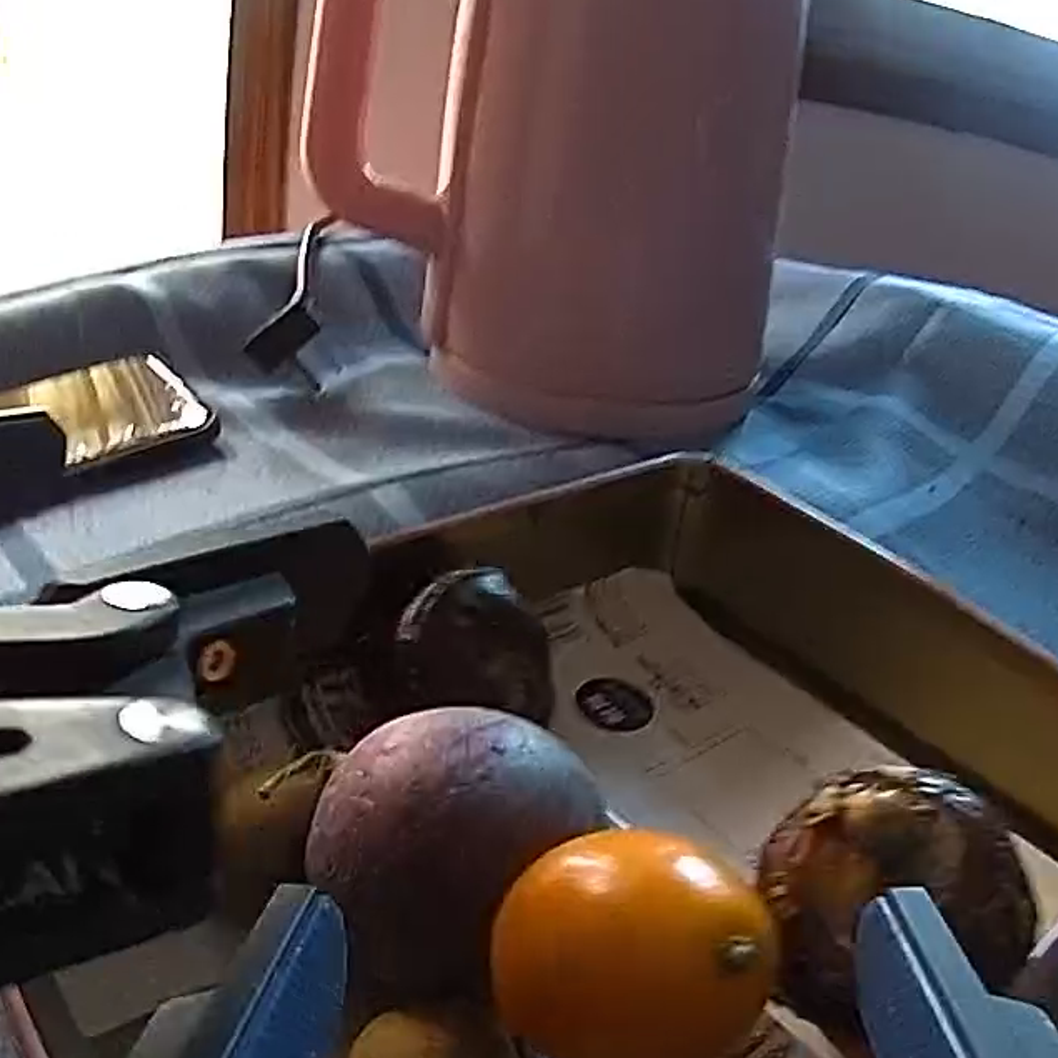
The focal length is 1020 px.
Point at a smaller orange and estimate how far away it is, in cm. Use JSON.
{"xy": [633, 952], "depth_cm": 11.8}
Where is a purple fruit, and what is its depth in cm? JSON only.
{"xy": [439, 810], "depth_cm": 14.5}
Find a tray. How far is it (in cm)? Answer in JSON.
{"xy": [772, 643], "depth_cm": 26.5}
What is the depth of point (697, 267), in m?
0.355
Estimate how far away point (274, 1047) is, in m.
0.090
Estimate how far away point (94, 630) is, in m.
0.087
